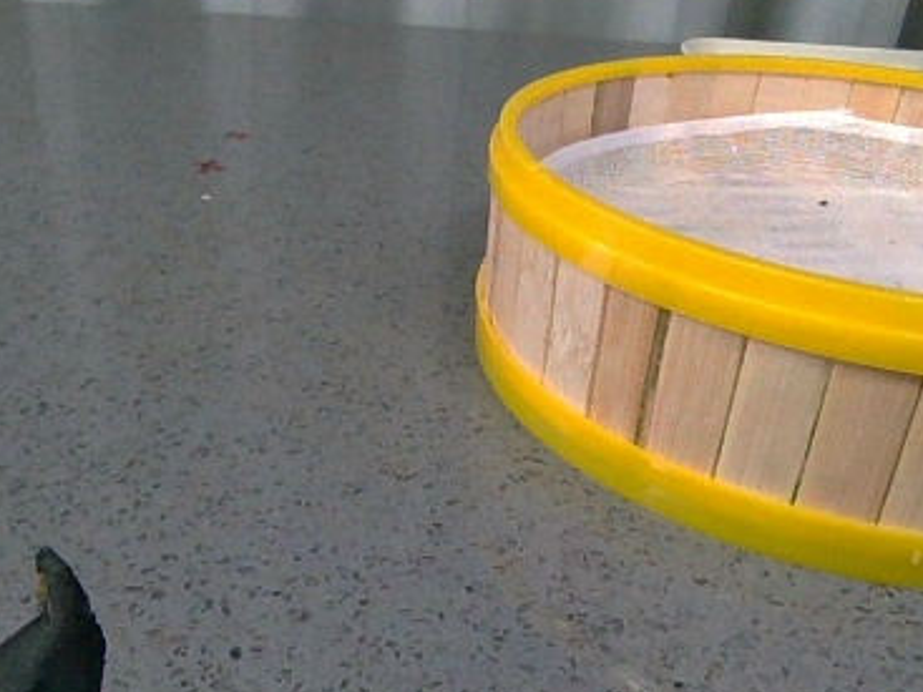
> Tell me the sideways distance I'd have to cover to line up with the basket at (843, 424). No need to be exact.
About 3 in to the right, I think.
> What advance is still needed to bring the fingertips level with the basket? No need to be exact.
Roughly 4 in ahead of the tips.
